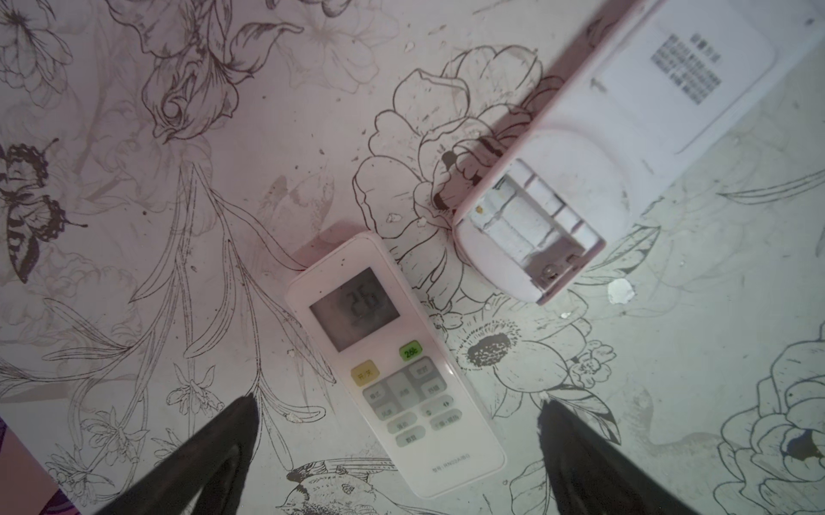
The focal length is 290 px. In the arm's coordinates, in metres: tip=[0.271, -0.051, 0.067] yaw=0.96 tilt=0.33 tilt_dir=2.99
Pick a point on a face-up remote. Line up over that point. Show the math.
Face-up remote: at (392, 379)
Going straight down, the gripper lands at: (408, 346)
Offset right in the image ≈ -0.007 m
Offset up in the image ≈ -0.017 m
Image right, in the arm's axes = (cos(yaw), sin(yaw)) = (cos(0.96), sin(0.96)) = (0.574, 0.819)
Image up, in the arm's axes = (-sin(yaw), cos(yaw)) = (-0.819, 0.574)
Move = offset right × image right + offset up × image up = -0.007 × (0.574, 0.819) + (-0.017) × (-0.819, 0.574) = (0.010, -0.015) m
New position = tip + move = (0.271, -0.051) + (0.010, -0.015) = (0.281, -0.066) m
Length of the move = √(0.010² + (-0.015)²) = 0.018 m
Lined up to begin with (within 0.02 m)? 0.018 < 0.02, so yes
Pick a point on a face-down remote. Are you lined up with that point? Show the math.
Face-down remote: at (603, 147)
Going straight down, the gripper lands at: (408, 346)
Offset right in the image ≈ 0.074 m
Offset up in the image ≈ 0.084 m
Image right, in the arm's axes = (cos(yaw), sin(yaw)) = (cos(0.96), sin(0.96)) = (0.574, 0.819)
Image up, in the arm's axes = (-sin(yaw), cos(yaw)) = (-0.819, 0.574)
Move = offset right × image right + offset up × image up = 0.074 × (0.574, 0.819) + 0.084 × (-0.819, 0.574) = (-0.026, 0.109) m
New position = tip + move = (0.271, -0.051) + (-0.026, 0.109) = (0.245, 0.058) m
Length of the move = √((-0.026)² + 0.109²) = 0.112 m
Lined up (within 0.02 m)? 0.112 ≥ 0.02, so no
